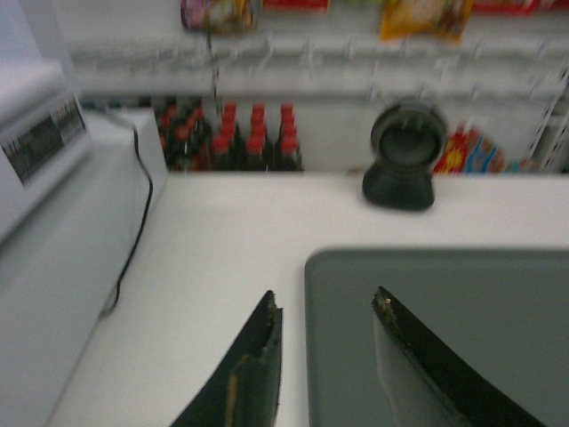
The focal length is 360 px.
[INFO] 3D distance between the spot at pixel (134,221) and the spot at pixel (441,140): 369 millimeters.
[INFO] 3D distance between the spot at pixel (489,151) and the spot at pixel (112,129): 701 millimeters.
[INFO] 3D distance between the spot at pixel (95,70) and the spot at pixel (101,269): 714 millimeters.
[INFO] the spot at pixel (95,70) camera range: 846 millimeters.
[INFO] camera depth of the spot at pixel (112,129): 406 millimeters.
